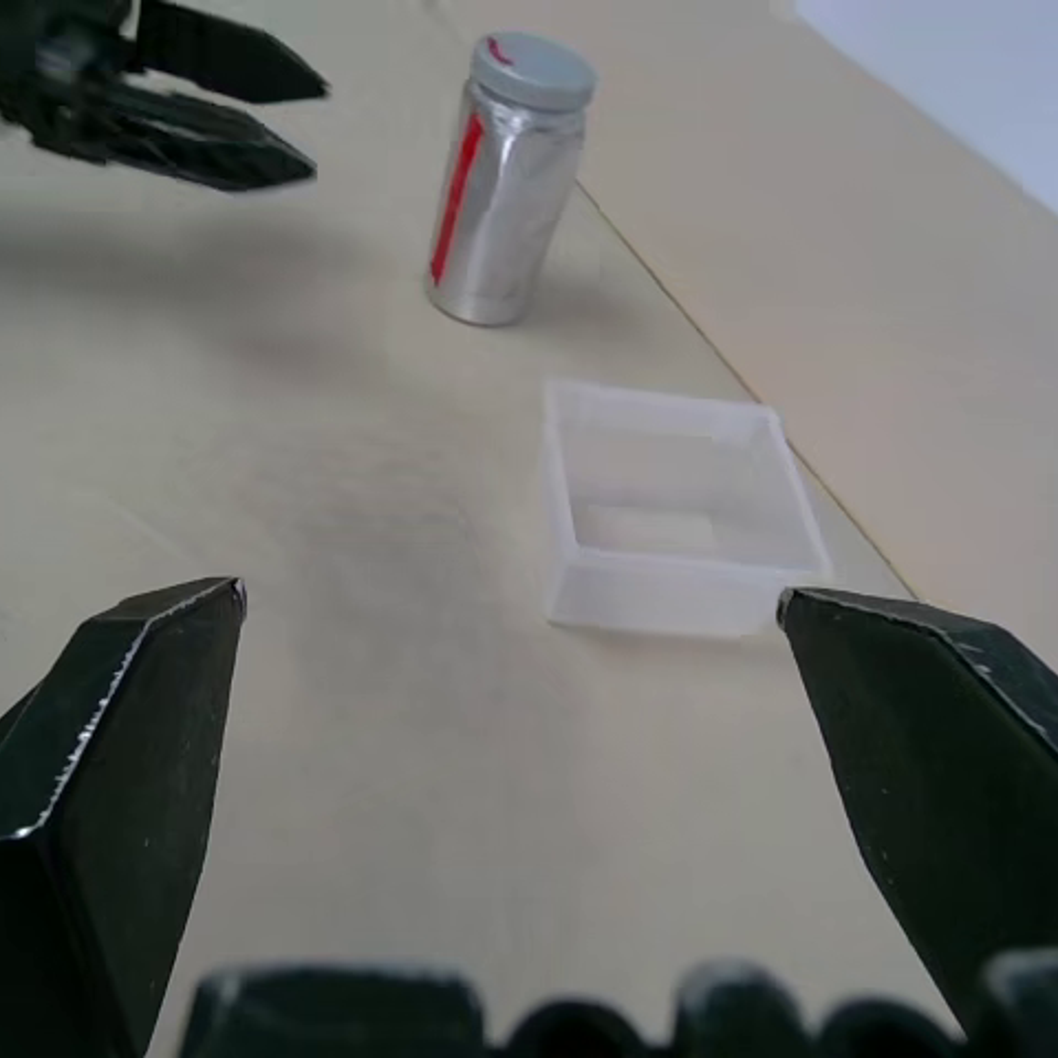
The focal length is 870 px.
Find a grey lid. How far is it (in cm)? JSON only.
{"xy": [525, 67], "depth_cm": 31.6}
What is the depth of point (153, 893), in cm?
7.1
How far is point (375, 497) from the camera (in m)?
0.316
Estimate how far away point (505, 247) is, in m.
0.360
